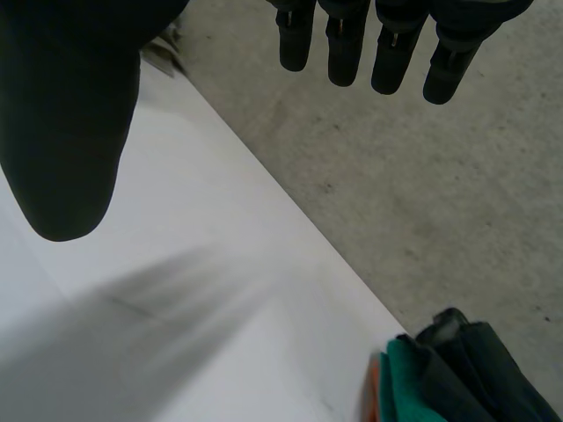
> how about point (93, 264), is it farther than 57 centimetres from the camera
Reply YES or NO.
NO
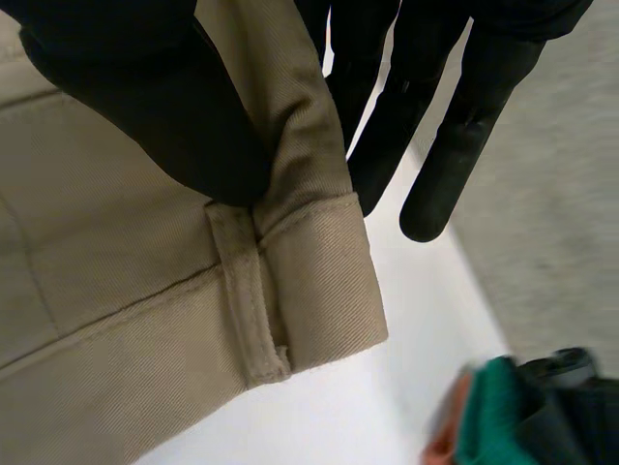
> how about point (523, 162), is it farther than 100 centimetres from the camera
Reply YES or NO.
NO
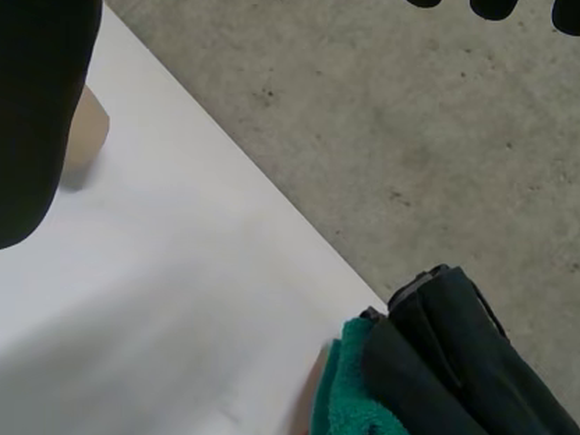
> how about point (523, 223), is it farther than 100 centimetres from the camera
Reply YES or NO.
NO
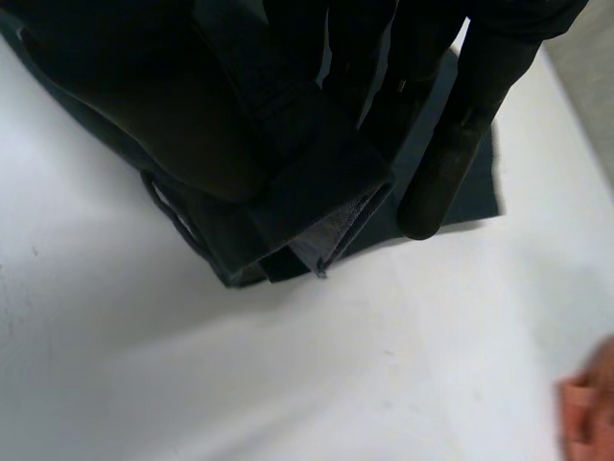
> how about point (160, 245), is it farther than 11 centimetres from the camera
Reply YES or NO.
YES
